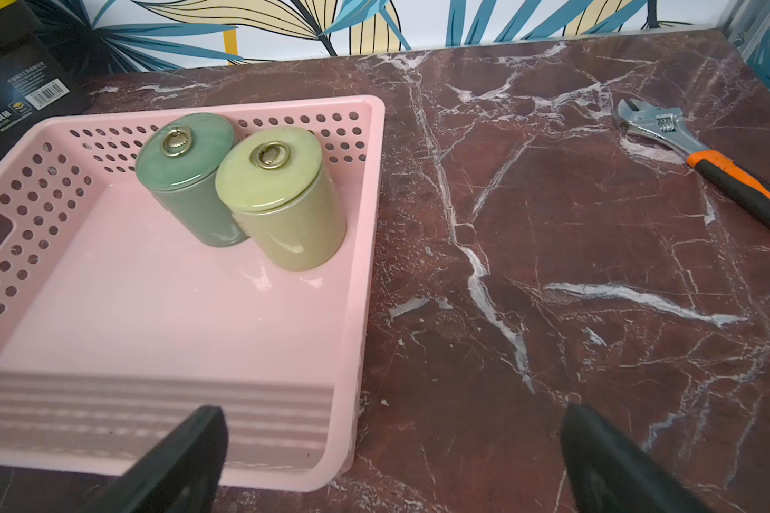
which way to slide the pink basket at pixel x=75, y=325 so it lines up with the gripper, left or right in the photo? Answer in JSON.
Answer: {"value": "right"}
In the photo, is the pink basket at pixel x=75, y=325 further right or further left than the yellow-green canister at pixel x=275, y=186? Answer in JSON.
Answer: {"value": "left"}
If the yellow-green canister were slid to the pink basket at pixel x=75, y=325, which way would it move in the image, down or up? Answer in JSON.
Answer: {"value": "down"}
